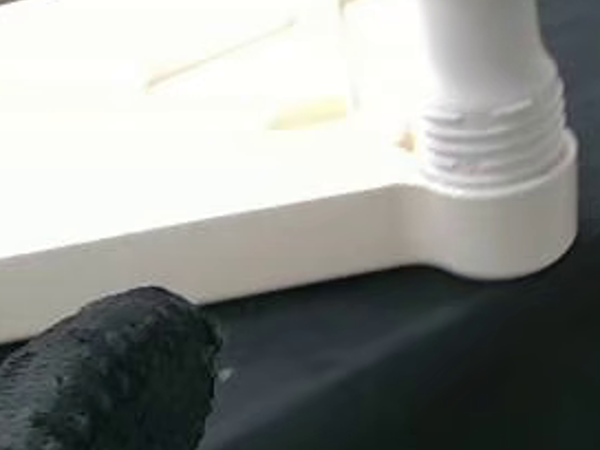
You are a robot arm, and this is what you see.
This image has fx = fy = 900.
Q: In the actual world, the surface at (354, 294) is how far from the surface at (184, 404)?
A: 225 millimetres.
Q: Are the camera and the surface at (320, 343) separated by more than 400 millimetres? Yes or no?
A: No.
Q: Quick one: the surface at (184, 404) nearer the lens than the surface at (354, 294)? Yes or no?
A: Yes.
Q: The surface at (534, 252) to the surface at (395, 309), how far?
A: 51 millimetres.
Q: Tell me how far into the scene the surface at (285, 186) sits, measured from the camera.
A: 316 millimetres.
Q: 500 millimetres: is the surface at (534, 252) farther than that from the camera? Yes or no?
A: No.
